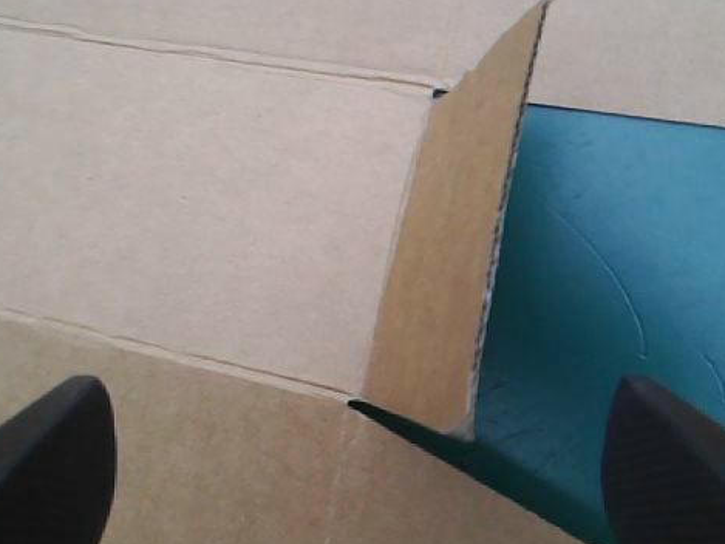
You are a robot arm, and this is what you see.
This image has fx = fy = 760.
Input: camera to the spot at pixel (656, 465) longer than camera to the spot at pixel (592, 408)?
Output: no
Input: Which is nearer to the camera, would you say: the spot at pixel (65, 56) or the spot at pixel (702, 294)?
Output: spot at pixel (702, 294)
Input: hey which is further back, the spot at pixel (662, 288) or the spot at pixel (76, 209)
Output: spot at pixel (76, 209)
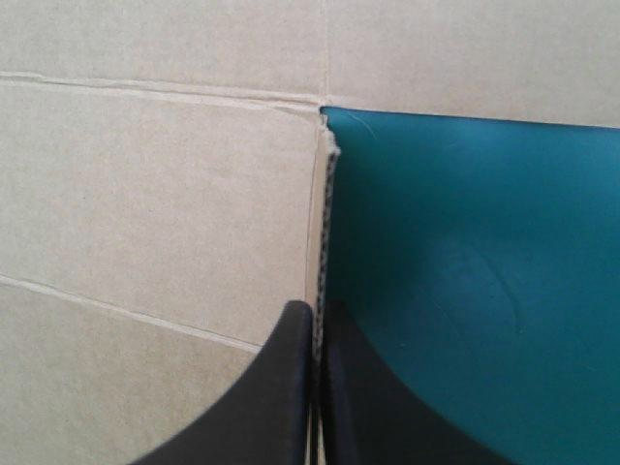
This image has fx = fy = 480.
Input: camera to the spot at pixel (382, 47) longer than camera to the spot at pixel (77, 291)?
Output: no
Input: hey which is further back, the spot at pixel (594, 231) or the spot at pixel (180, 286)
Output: spot at pixel (180, 286)
